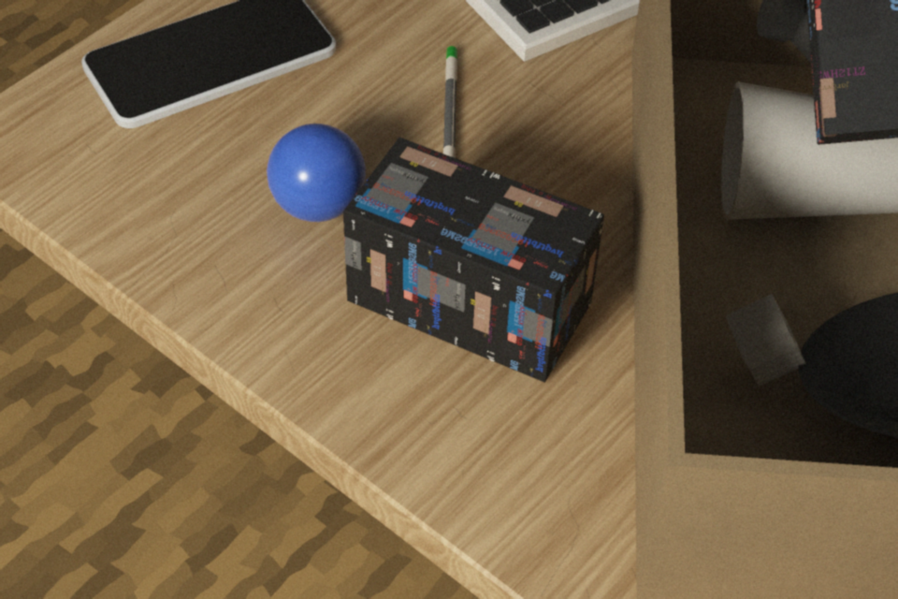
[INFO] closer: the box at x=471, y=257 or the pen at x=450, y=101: the box
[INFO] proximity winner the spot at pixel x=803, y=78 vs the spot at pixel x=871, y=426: the spot at pixel x=871, y=426
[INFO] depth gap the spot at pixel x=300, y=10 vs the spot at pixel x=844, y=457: 8.1 inches
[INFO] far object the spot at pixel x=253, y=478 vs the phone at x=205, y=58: the spot at pixel x=253, y=478
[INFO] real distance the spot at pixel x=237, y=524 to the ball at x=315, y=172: 38.7 inches
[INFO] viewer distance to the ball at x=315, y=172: 34.1 inches
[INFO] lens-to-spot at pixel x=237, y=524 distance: 70.0 inches
